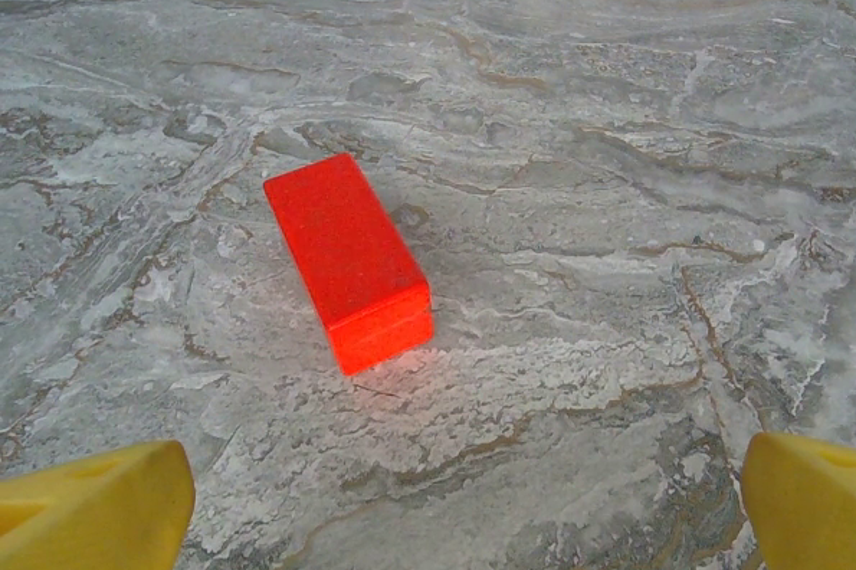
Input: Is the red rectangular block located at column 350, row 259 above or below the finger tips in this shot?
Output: above
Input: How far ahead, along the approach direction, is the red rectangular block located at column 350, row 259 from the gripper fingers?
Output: 2.8 inches
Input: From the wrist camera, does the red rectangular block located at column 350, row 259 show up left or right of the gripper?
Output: left
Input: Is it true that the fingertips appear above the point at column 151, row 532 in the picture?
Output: yes
